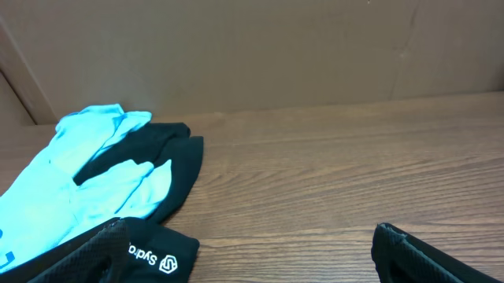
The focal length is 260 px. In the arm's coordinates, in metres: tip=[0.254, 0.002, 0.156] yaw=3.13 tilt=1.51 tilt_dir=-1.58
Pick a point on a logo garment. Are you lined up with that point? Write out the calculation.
Logo garment: pixel (161, 251)
Going straight down, the gripper lands: below the picture
Gap right in the picture: about -0.100 m
Gap up in the picture: about 0.104 m
Picture right, in the arm's axes = (cos(yaw), sin(yaw)) = (cos(3.13), sin(3.13)) = (-1.000, 0.012)
Picture up, in the arm's axes = (-sin(yaw), cos(yaw)) = (-0.012, -1.000)
Move = gap right * picture right + gap up * picture up = -0.100 * (-1.000, 0.012) + 0.104 * (-0.012, -1.000) = (0.099, -0.105) m
New position = tip + move = (0.254, 0.002) + (0.099, -0.105) = (0.353, -0.103) m
Length of the move = sqrt(0.099^2 + (-0.105)^2) = 0.144 m
Lined up (within 0.02 m)? 0.144 >= 0.02, so no
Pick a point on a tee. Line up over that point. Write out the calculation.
Tee: pixel (71, 185)
Going straight down, the gripper lands: below the picture
Gap right in the picture: about -0.283 m
Gap up in the picture: about 0.234 m
Picture right, in the arm's axes = (cos(yaw), sin(yaw)) = (cos(3.13), sin(3.13)) = (-1.000, 0.012)
Picture up, in the arm's axes = (-sin(yaw), cos(yaw)) = (-0.012, -1.000)
Move = gap right * picture right + gap up * picture up = -0.283 * (-1.000, 0.012) + 0.234 * (-0.012, -1.000) = (0.280, -0.237) m
New position = tip + move = (0.254, 0.002) + (0.280, -0.237) = (0.534, -0.235) m
Length of the move = sqrt(0.280^2 + (-0.237)^2) = 0.367 m
Lined up to begin with (within 0.02 m)? 0.367 >= 0.02, so no
